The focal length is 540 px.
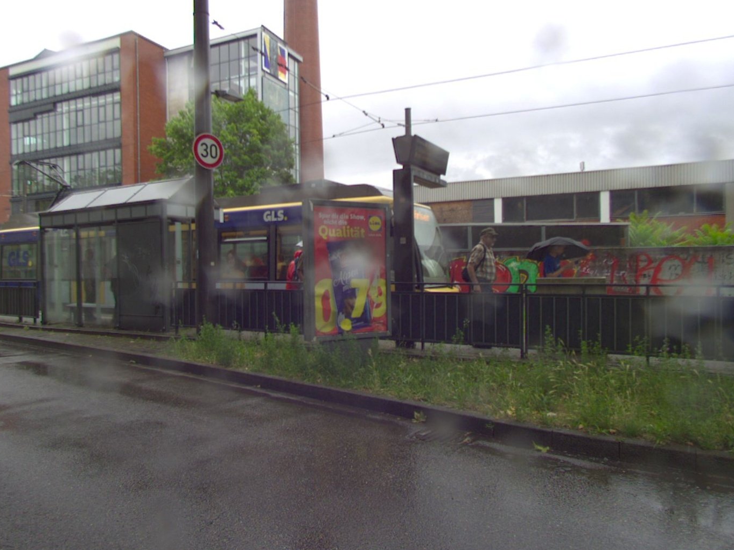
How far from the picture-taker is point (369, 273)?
7539 millimetres

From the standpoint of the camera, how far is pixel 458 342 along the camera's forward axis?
305 inches

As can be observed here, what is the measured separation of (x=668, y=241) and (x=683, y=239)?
711 millimetres

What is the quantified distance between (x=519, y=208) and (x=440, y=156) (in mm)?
15146

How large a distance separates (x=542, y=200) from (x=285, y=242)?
1567 centimetres

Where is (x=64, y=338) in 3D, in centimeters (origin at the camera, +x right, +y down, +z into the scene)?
(-629, 129, 1074)

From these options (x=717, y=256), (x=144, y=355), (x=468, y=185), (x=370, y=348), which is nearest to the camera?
(x=370, y=348)

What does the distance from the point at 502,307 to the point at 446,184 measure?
2943 mm

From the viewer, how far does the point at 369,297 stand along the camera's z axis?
753cm

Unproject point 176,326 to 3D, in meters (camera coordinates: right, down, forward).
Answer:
(-3.65, 0.96, 10.02)

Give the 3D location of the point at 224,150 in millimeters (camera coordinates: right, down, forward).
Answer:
(-2511, -2131, 9252)

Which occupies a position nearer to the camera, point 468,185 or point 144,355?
point 144,355

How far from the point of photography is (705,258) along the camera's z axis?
16.1m

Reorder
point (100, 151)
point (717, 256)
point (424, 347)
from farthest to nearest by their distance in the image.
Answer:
point (100, 151), point (717, 256), point (424, 347)

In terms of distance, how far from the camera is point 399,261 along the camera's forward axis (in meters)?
8.12

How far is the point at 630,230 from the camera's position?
1667 cm

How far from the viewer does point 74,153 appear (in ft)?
126

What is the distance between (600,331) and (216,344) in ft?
17.2

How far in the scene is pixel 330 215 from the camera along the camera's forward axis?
23.5ft

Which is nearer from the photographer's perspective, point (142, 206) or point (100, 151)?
point (142, 206)

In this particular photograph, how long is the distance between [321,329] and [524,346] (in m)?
2.70

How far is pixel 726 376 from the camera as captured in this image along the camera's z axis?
590 centimetres

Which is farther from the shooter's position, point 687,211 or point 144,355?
point 687,211
